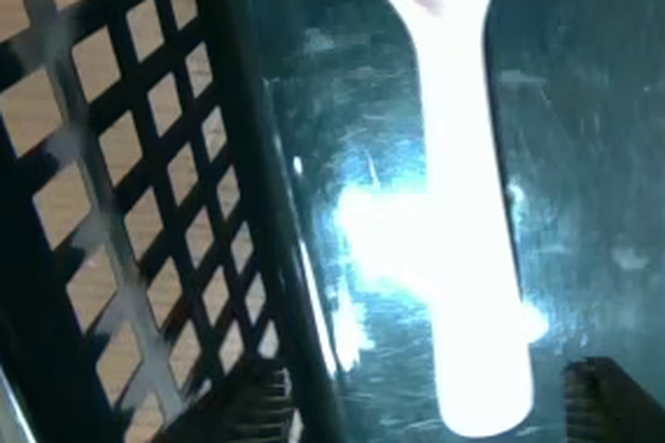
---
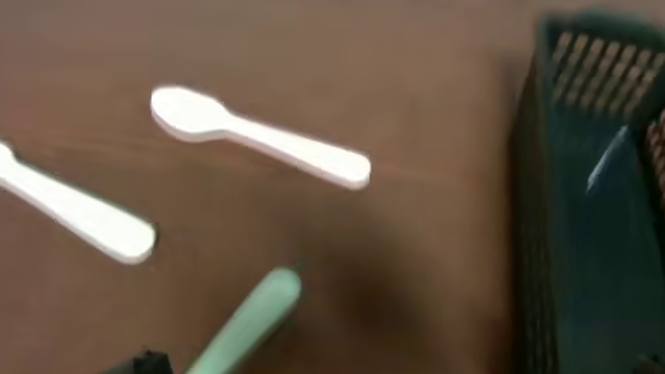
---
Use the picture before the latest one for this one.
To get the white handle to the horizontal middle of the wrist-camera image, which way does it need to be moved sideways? left
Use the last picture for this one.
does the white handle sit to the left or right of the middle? left
